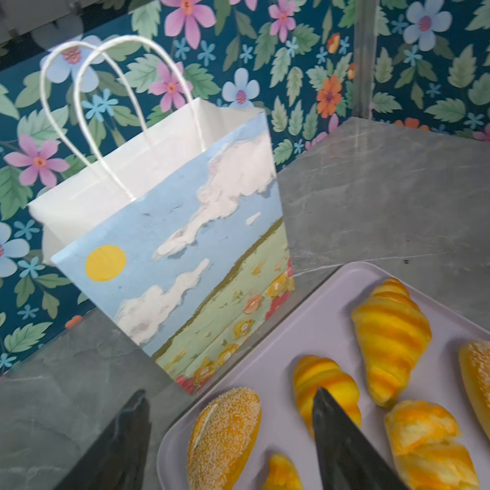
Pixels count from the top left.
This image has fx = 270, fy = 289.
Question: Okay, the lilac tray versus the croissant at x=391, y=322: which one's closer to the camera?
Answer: the croissant

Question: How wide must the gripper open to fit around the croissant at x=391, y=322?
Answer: ~77 mm

